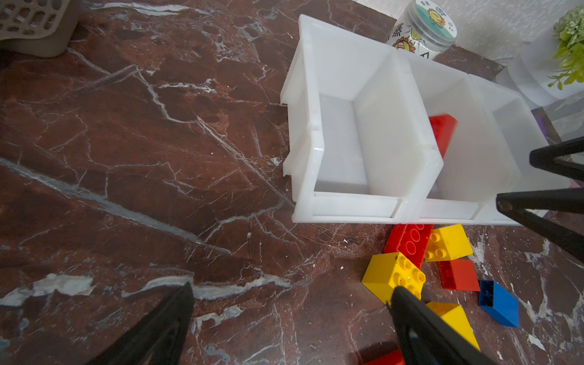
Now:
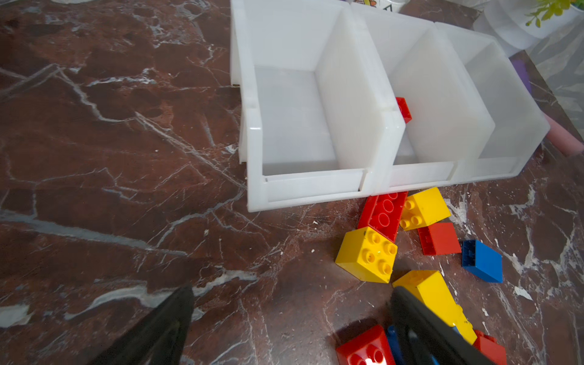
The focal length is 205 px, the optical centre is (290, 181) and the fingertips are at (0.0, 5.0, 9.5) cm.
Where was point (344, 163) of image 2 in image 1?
[376, 189]
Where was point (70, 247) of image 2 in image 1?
[132, 230]
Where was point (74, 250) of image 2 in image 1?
[135, 233]
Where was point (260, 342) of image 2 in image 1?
[290, 348]
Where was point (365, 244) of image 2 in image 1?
[397, 268]
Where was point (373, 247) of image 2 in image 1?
[404, 272]
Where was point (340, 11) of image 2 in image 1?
[388, 54]
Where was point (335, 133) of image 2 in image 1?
[369, 160]
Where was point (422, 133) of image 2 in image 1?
[449, 172]
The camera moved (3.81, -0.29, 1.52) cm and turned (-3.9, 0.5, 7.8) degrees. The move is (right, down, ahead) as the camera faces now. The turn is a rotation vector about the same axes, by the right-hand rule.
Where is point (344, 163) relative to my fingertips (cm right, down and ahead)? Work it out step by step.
Match in image 1: (376, 189)
Lens distortion: small
Without the rotation = (376, 189) rotated by (3.9, -0.5, -7.8) degrees = (373, 163)
Disparity in x = 373 - 344 = 29 px
Pixels from centre = 373 - 290 = 83 px
Depth = (focal length * move right - pixels from centre * move ahead) / disparity = (205 * 3.81 - 83 * 1.52) / 29 = (781.05 - 126.16) / 29 = 654.89 / 29 = 22.6 cm
Right of the camera = (x - centre x) * depth / focal length = (344 - 290) * 22.6 / 205 = 6.0 cm
Down from the camera = (y - centre y) * depth / focal length = (163 - 181) * 22.6 / 205 = -2.0 cm
Offset = (right, down, depth) - fingertips = (6.0, -2.0, 22.6) - (0.0, 5.0, 9.5) = (6.0, -7.0, 13.1) cm
Between the fingers? no
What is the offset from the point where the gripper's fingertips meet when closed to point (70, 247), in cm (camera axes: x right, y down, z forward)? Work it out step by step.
Match in image 1: (132, 230)
Lens distortion: small
Without the rotation = (132, 230) rotated by (3.9, -0.5, -7.8) degrees = (139, 237)
Disparity in x = 139 - 70 = 69 px
Pixels from centre = 139 - 290 = -151 px
Depth = (focal length * move right - pixels from centre * move ahead) / disparity = (205 * 3.81 - (-151) * 1.52) / 69 = (781.05 - (-229.52)) / 69 = 1010.57 / 69 = 14.6 cm
Right of the camera: about -15.7 cm
Down from the camera: about 4.4 cm
Offset = (right, down, depth) - fingertips = (-15.7, 4.4, 14.6) - (0.0, 5.0, 9.5) = (-15.7, -0.6, 5.1) cm
Between the fingers? no
